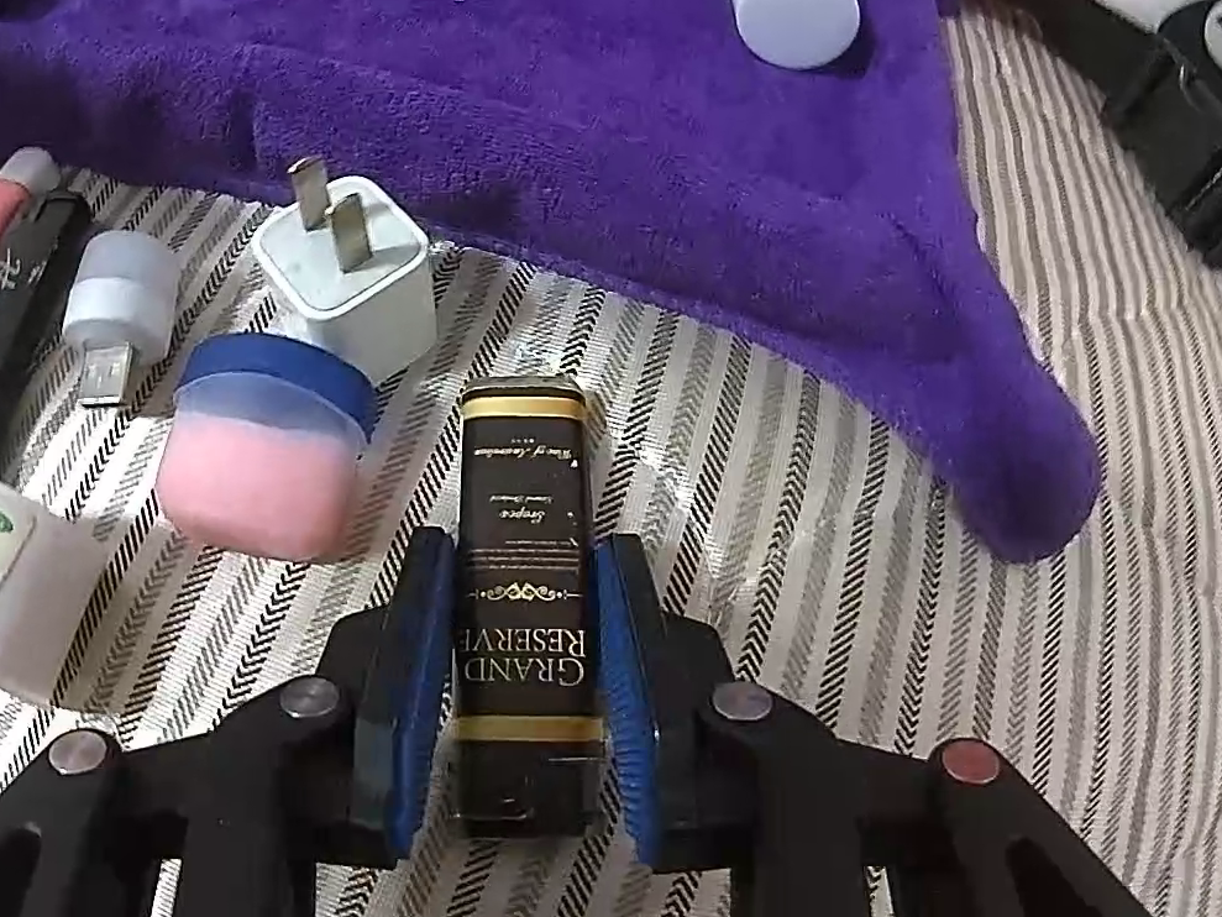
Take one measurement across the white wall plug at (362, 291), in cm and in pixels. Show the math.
Real size ≈ 3.7 cm
Edges: (297, 204), (415, 362)
Apparent size = √((415 − 297)² + (362 − 204)²) = 197 px
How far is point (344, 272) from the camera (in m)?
0.12
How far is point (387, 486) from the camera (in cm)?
13.4
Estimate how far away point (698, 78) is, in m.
0.19
